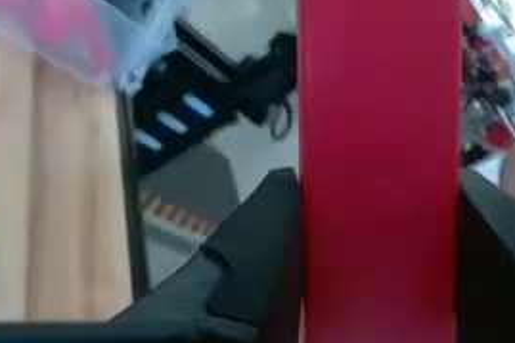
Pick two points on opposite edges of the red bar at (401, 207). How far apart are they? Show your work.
True size ~ 2.2 cm
Opposite edges: (305, 207), (454, 207)
Size in the image = 454 - 305 = 149 px
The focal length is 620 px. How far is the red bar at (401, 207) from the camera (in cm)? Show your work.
Depth = focal length * true size / size in the image = 620 * 2.2 / 149 = 9.2 cm
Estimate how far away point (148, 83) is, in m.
0.749
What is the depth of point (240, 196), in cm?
268.5
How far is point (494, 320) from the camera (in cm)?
8.4
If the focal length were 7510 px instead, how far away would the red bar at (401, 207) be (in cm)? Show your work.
Depth = focal length * true size / size in the image = 7510 * 2.2 / 149 = 110.9 cm
